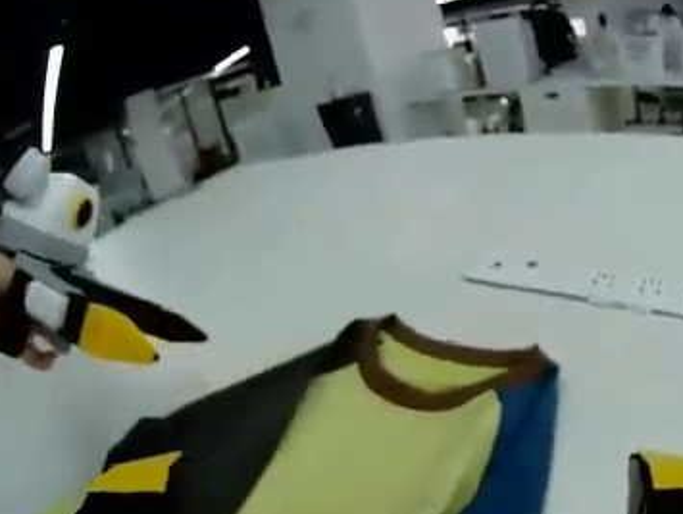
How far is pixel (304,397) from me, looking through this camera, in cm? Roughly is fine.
29 cm or so.
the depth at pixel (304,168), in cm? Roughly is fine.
It's roughly 123 cm from the lens.
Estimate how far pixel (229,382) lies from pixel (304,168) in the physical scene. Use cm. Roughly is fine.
About 97 cm apart.
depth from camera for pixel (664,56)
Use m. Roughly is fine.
It's roughly 1.40 m from the lens.
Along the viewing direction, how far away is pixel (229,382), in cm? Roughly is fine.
It's about 34 cm away.
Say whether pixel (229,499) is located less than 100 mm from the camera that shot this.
No
